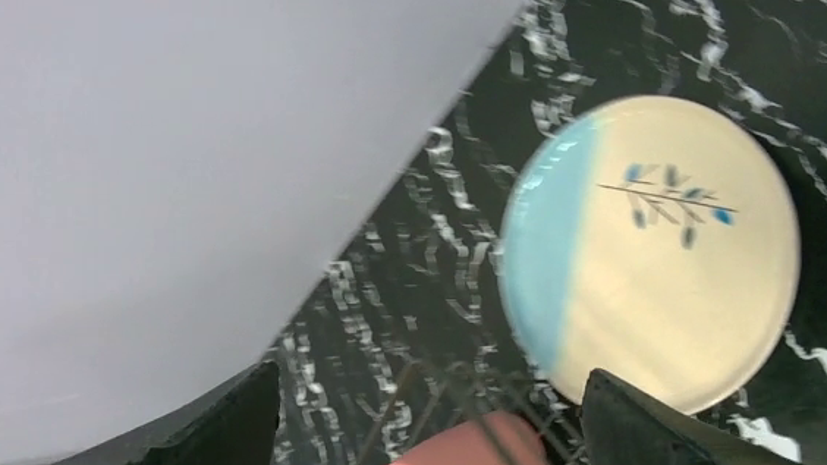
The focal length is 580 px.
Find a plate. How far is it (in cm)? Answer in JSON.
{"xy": [650, 226], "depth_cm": 36.6}
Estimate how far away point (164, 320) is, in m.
0.647
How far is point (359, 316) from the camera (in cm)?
64.0
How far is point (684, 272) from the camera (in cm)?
35.1
